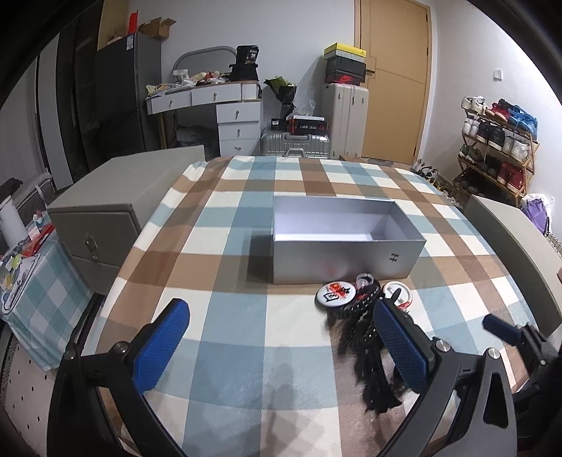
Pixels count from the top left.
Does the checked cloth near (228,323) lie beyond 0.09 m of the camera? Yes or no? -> Yes
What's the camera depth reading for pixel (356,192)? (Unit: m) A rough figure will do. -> 0.44
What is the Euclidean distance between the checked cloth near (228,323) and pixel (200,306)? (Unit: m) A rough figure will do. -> 0.04
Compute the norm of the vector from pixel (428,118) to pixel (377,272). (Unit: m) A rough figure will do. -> 2.51
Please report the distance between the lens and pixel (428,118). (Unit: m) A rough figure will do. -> 1.70
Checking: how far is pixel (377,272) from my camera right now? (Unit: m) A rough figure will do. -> 0.24
